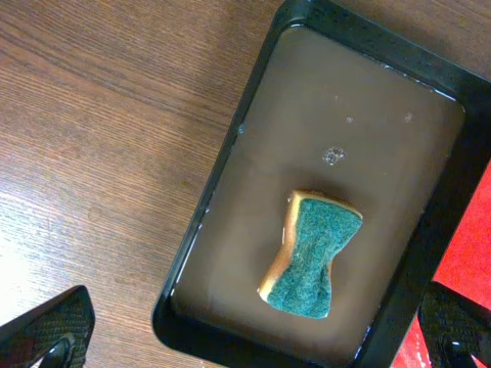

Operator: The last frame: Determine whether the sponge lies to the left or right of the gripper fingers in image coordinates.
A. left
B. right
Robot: B
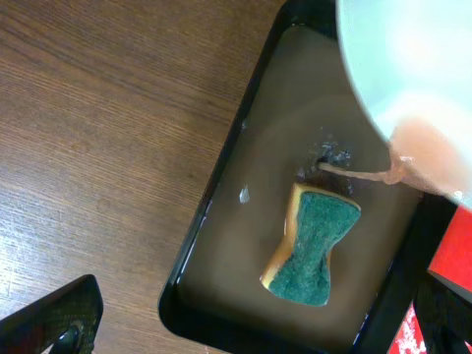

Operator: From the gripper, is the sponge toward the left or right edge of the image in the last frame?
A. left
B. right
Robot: B
